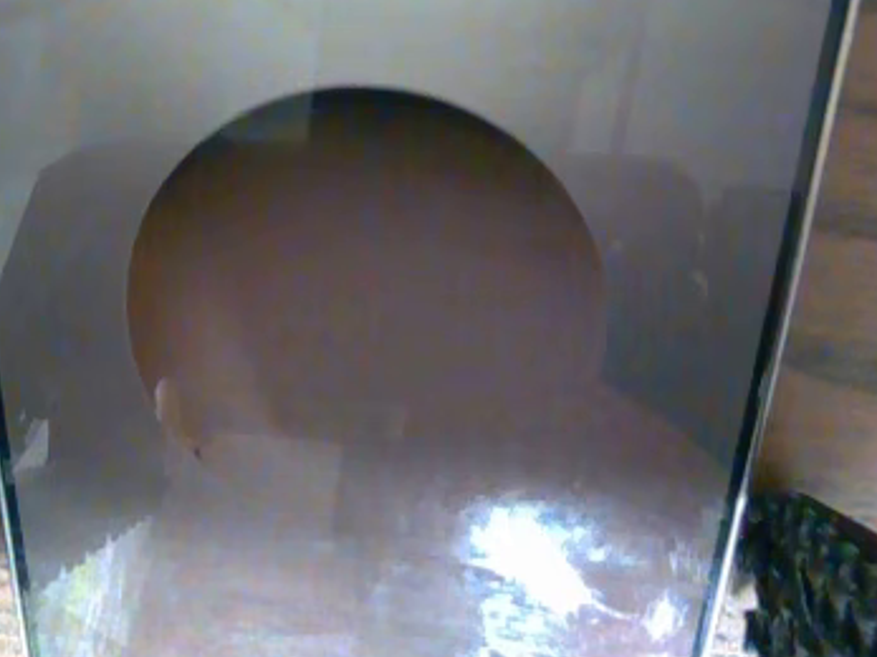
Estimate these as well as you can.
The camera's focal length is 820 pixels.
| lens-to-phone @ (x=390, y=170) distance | 8 cm |
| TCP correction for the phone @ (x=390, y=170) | 0 cm to the right; 4 cm up |
